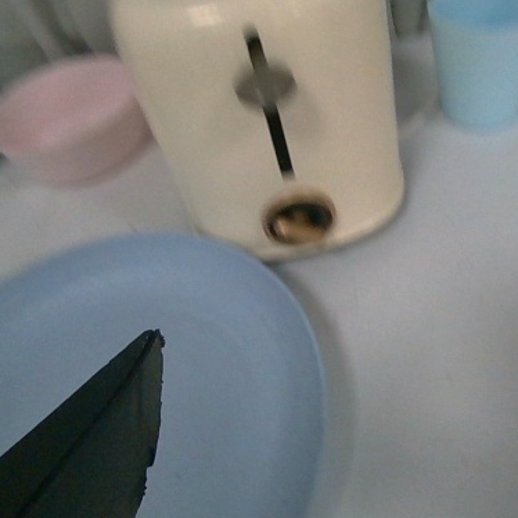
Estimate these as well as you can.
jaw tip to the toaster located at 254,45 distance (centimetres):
17.3
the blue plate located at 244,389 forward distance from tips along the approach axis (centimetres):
13.7
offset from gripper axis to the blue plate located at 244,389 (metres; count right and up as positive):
[-0.050, -0.167]
